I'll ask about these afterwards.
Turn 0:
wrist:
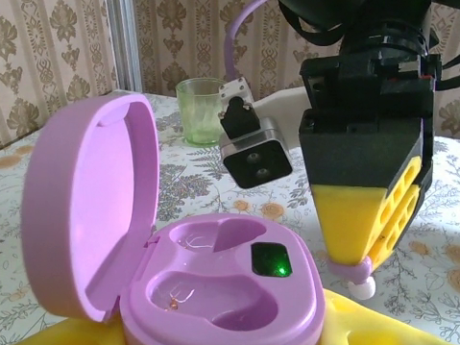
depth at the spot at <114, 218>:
9.0 cm
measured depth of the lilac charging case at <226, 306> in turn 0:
7.0 cm
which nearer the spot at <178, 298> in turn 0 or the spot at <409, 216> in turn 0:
the spot at <178, 298> in turn 0
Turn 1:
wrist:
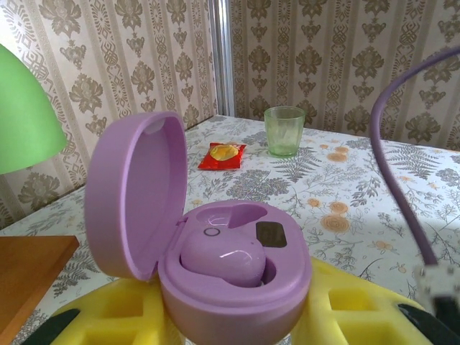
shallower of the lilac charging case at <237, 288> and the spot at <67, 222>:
the lilac charging case at <237, 288>
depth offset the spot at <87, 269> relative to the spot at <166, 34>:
-30.0 cm
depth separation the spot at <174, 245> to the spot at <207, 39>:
70.5 cm
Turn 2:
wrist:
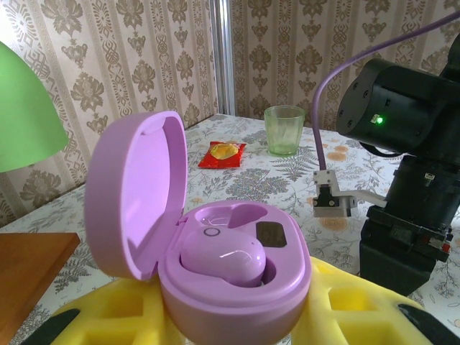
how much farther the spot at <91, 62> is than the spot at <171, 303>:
46.5 cm
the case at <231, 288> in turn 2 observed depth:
5.9 cm
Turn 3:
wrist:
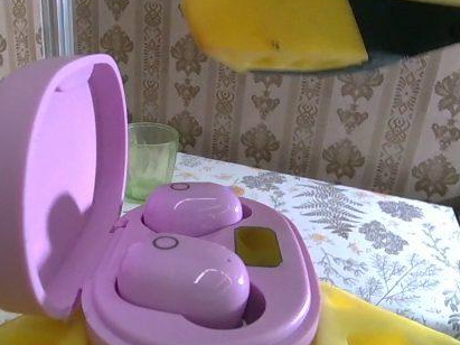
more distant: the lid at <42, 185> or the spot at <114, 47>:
the spot at <114, 47>
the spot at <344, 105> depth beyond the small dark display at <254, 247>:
61.6 cm
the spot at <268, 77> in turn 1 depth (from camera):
79.0 cm
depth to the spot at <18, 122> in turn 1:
21.6 cm
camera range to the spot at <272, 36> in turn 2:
73.7 cm
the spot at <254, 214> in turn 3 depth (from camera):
9.7 cm
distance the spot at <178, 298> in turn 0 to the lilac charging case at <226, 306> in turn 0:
0.9 cm
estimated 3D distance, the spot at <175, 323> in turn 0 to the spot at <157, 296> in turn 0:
1.1 cm
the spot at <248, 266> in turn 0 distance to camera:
7.9 cm
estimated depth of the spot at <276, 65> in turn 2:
76.7 cm
